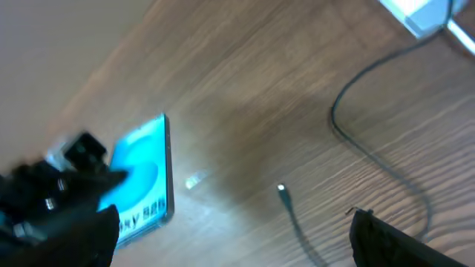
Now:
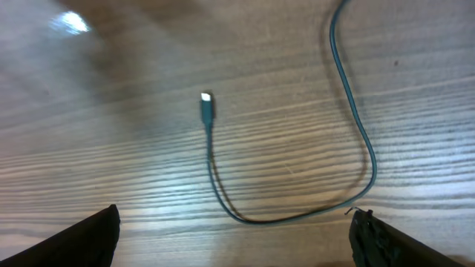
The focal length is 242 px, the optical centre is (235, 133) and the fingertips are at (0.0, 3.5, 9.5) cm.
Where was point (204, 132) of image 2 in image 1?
[288, 212]
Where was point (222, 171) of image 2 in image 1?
[311, 239]
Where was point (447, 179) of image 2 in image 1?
out of view
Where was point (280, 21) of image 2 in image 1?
[306, 130]
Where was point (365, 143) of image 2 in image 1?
[400, 181]
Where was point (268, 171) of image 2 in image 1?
[343, 228]
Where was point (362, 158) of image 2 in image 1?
[408, 192]
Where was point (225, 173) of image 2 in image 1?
[314, 240]
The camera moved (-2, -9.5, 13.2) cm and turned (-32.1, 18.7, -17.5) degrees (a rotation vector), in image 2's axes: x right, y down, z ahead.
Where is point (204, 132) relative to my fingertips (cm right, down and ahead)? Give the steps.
Match in image 1: (288, 212)
Lens distortion: small
With the camera's turn undone = (288, 212) rotated by (32.1, -18.7, 17.5) degrees = (202, 73)
Shift in y = 73 - 132 = -59 px
Pixels from centre = 73 - 133 = -60 px
Depth = (focal length * move down - pixels from centre * move ahead) / shift = (242 * (-9.5) - (-60) * 13.2) / (-59) = (-2299 - (-792)) / (-59) = -1507 / (-59) = 25.5 cm
Right of the camera = (x - centre x) * depth / focal length = (204 - 235) * 25.5 / 242 = -3.3 cm
Down from the camera = (y - centre y) * depth / focal length = (132 - 133) * 25.5 / 242 = -0.1 cm
From the fingertips = (right, down, depth) - fingertips = (-3.3, -0.1, 25.5) - (0.0, 3.5, 9.5) = (-3.3, -3.6, 16.0) cm
Would closing now pinch that exact spot? no
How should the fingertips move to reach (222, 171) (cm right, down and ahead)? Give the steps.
Match in image 1: (311, 239)
Lens distortion: small
With the camera's turn undone = (311, 239) rotated by (32.1, -18.7, 17.5) degrees = (215, 101)
Shift in y = 101 - 171 = -70 px
Pixels from centre = 101 - 133 = -32 px
Depth = (focal length * move down - pixels from centre * move ahead) / shift = (242 * (-9.5) - (-32) * 13.2) / (-70) = (-2299 - (-422.4)) / (-70) = -1876.6 / (-70) = 26.8 cm
Right of the camera = (x - centre x) * depth / focal length = (222 - 235) * 26.8 / 242 = -1.4 cm
Down from the camera = (y - centre y) * depth / focal length = (171 - 133) * 26.8 / 242 = 4.2 cm
From the fingertips = (right, down, depth) - fingertips = (-1.4, 4.2, 26.8) - (0.0, 3.5, 9.5) = (-1.4, 0.7, 17.3) cm
Would closing now pinch that exact spot? no
